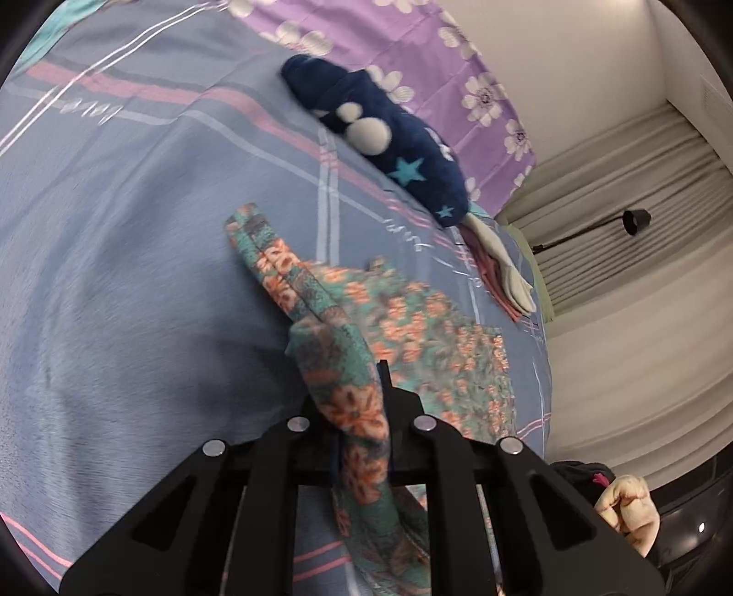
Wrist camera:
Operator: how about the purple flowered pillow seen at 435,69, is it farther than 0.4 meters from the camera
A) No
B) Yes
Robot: B) Yes
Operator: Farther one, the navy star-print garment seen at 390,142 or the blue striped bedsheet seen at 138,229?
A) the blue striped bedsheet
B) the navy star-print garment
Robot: B) the navy star-print garment
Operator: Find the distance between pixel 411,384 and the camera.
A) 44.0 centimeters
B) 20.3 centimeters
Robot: B) 20.3 centimeters
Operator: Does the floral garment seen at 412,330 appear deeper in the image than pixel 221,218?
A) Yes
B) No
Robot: A) Yes
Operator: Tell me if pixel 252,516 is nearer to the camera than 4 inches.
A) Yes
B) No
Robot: A) Yes
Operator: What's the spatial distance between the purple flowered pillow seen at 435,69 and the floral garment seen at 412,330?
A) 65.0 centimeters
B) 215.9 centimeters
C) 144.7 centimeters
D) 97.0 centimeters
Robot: D) 97.0 centimeters
